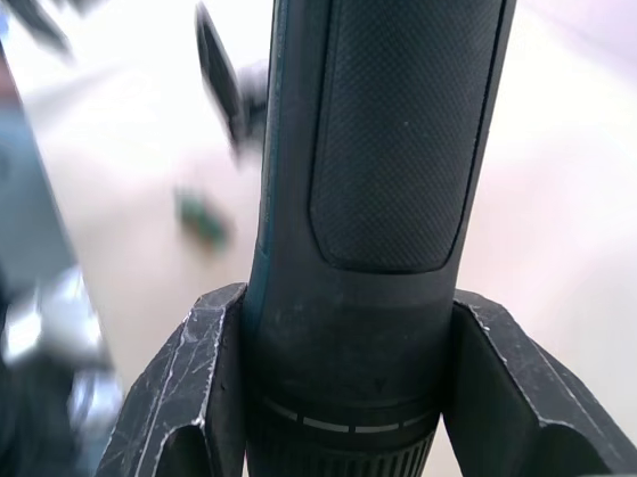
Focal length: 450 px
The distance of the surface at (455, 428) from the surface at (380, 233) is about 4.0 centimetres.
The surface at (464, 358) has a depth from the camera of 7.5 centimetres.
The distance separating the surface at (464, 358) and the surface at (407, 410) is roughly 1.3 centimetres.
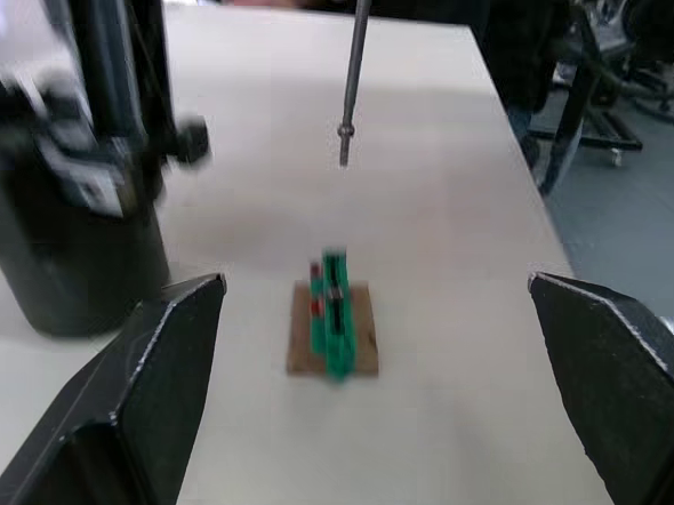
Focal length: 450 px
The distance of the surface at (552, 233) from the surface at (250, 423) is about 15.2 centimetres.
The surface at (131, 137) has a depth from the camera of 10.8 centimetres.
The distance separating the surface at (315, 275) and the surface at (13, 240) is roughly 8.7 centimetres.
